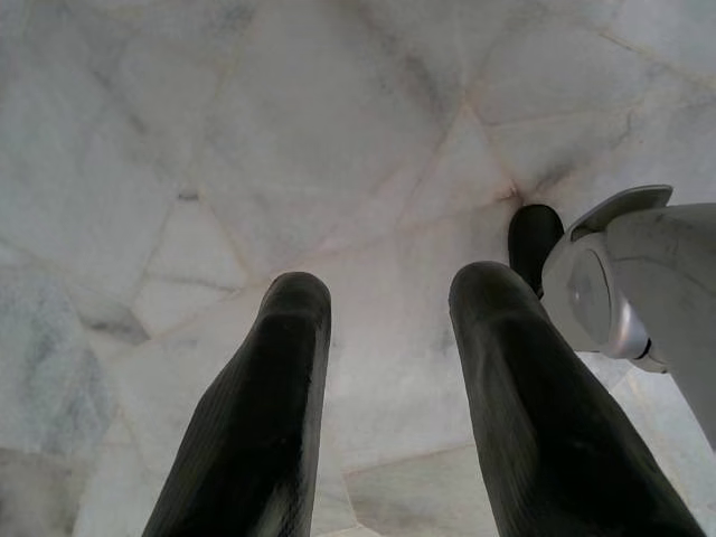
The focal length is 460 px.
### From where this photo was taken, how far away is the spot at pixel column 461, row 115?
59.0 cm

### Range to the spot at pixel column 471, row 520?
66.2 cm

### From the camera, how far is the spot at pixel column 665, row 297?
19.6 cm

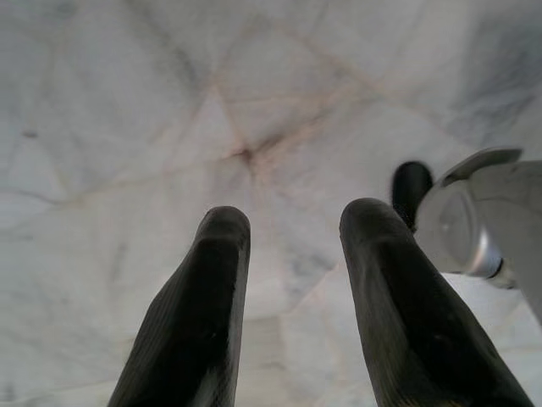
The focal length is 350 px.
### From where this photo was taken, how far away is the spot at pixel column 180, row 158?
65.5 cm

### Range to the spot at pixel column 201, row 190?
65.7 cm

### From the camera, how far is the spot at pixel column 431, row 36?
56.1 cm

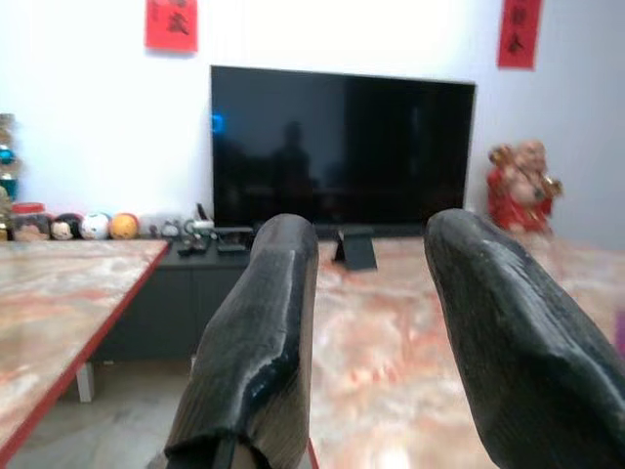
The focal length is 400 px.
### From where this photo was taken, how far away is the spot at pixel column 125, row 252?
88.8 cm

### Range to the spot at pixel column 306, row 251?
7.9 cm

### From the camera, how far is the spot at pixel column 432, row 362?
45.0 cm

